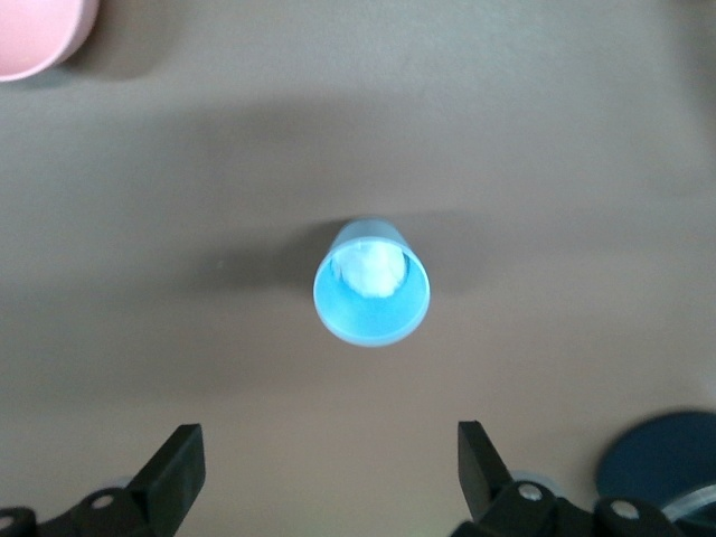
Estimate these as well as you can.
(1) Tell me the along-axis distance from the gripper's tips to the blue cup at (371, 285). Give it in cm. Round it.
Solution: 20 centimeters.
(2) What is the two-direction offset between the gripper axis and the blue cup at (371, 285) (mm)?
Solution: Right: 22 millimeters, then up: 24 millimeters.
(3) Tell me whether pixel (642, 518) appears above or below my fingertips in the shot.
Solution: Below.
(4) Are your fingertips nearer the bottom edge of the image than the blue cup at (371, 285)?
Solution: Yes.
